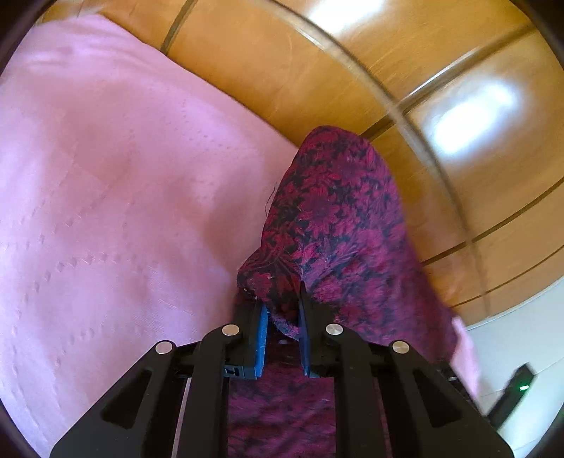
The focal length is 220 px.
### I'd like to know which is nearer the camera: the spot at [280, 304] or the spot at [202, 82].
the spot at [280, 304]

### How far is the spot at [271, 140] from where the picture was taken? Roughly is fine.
Around 26 cm.

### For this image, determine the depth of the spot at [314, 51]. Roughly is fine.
Around 22 cm.

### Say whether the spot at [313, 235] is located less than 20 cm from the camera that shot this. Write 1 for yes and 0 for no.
1

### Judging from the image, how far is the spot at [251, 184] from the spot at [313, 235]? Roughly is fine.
They're about 10 cm apart.

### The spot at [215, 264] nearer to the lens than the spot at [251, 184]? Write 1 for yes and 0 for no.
1

